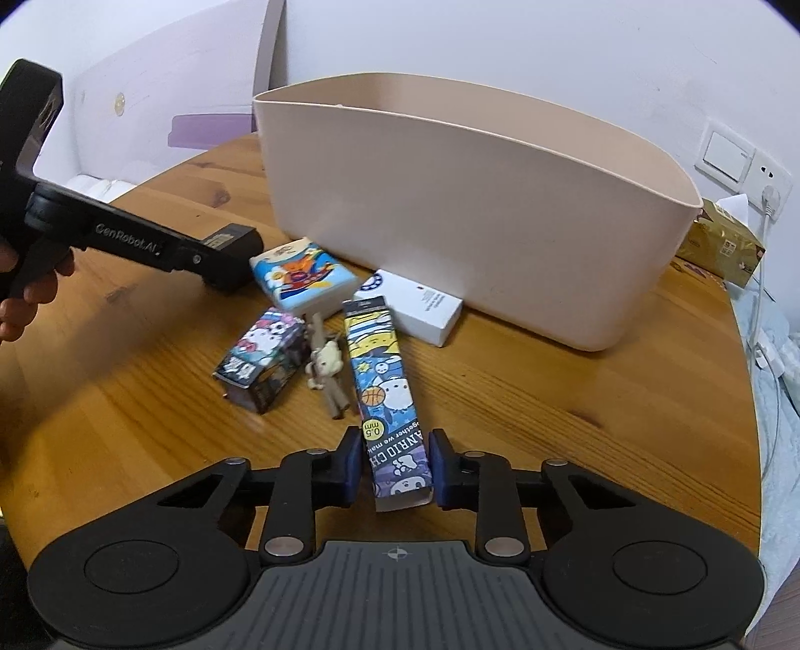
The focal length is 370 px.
How far into the scene is the long cartoon-printed pen box @ (395, 450), counting from the camera in inches? Use a full sentence. Measured from the camera, the long cartoon-printed pen box @ (395, 450) is 5.1 inches away.
For a 1.7 inches opening, is the long cartoon-printed pen box @ (395, 450) narrow enough? Answer yes or no. yes
How far back from the lens is the white box @ (423, 312) in inches? Use a full sentence. In camera coordinates, the white box @ (423, 312) has a depth of 8.3 inches.
Quick one: depth of the short cartoon box @ (304, 280) in inches? Use a full sentence. The camera is separated from the short cartoon box @ (304, 280) by 8.4 inches.
